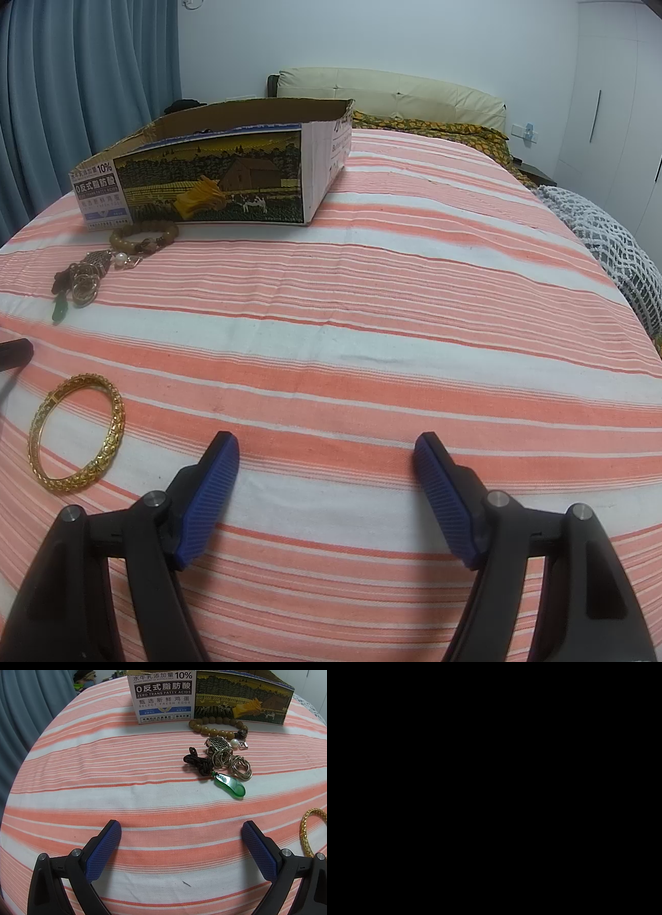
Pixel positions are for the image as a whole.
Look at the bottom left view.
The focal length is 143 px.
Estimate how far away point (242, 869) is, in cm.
8.9
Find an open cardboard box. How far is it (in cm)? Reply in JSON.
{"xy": [210, 697], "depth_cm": 17.6}
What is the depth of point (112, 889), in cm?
7.7
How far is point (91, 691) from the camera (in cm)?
38.5
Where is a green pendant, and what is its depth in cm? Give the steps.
Location: (231, 786)
Edges: (216, 772), (245, 794)
Size in pixels = sqrt((245 - 216)**2 + (794 - 772)**2) = 36 px
Actual size ~ 3.6 cm
Distance from the camera = focal length * actual size / size in pixels = 143 * 3.6 / 36 = 14.3 cm
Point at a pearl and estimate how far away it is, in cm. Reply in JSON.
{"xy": [225, 743], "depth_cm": 15.6}
